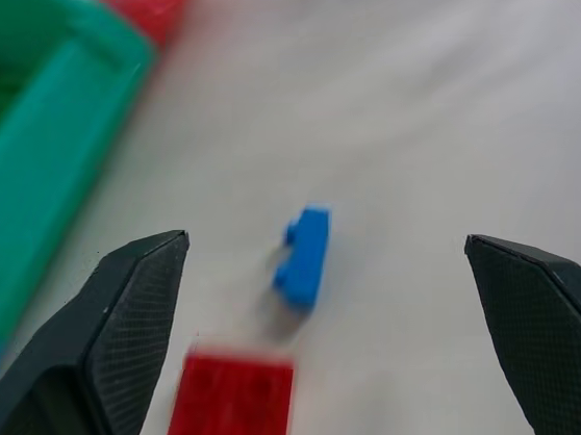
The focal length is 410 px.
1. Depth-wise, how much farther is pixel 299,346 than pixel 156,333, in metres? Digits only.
0.064
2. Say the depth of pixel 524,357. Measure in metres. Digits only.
0.076
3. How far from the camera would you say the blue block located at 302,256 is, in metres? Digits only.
0.157
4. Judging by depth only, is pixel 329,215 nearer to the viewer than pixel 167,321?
No.
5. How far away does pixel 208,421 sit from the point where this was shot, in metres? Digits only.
0.118
